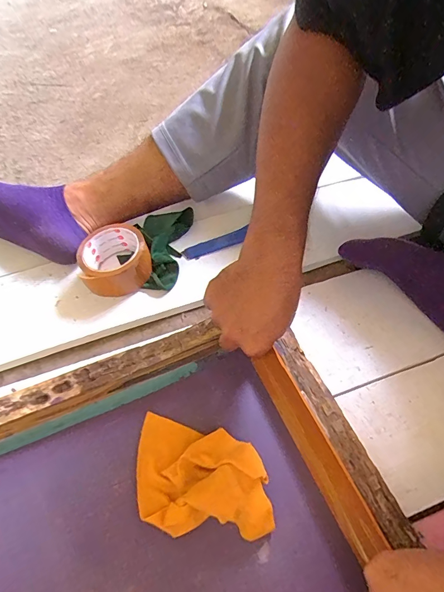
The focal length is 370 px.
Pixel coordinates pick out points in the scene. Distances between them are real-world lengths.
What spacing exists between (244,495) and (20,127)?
32.34 inches

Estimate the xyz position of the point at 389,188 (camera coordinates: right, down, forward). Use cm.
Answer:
(21.8, -14.0, 47.9)

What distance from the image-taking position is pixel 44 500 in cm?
37.4

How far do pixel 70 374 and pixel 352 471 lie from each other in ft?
1.014

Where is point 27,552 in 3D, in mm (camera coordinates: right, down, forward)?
(-186, 244, 352)

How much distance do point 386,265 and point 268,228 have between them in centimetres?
22.9

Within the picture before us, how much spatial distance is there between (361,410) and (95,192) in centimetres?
45.9

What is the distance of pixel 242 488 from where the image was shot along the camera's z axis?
34.7 cm

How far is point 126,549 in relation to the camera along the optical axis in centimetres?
35.2

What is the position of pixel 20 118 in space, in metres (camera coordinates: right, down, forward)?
(-0.434, -0.384, 0.797)

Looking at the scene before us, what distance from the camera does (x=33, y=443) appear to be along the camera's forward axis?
0.399m

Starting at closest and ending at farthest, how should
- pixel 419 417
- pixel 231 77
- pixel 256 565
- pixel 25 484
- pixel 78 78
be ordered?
pixel 256 565 < pixel 25 484 < pixel 419 417 < pixel 231 77 < pixel 78 78

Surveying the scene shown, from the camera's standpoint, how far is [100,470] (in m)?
0.391

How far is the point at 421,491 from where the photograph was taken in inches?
14.91

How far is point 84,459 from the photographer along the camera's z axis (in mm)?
396

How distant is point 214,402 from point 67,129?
662 millimetres

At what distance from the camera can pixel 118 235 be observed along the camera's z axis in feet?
1.762

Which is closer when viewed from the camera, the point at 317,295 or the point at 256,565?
the point at 256,565

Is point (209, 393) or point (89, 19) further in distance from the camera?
point (89, 19)

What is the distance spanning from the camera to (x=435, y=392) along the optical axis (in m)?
0.433

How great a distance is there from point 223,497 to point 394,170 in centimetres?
43.0

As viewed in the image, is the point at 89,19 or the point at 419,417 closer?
the point at 419,417

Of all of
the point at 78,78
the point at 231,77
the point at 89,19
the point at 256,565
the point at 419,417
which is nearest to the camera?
the point at 256,565
